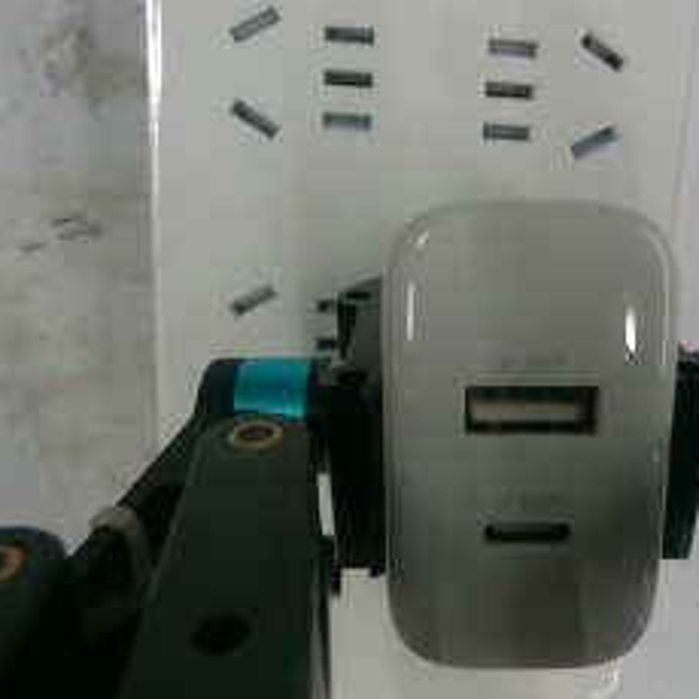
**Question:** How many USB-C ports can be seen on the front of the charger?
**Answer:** There is one USB-C port.

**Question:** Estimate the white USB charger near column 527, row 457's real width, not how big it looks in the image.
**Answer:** Roughly 3.6 centimetres.

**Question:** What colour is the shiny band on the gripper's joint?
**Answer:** Teal blue

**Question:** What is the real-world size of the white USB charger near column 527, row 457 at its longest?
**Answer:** around 6.1 centimetres

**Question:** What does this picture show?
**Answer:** A black robotic gripper holds a glossy pale charger with two USB ports above a white power strip.

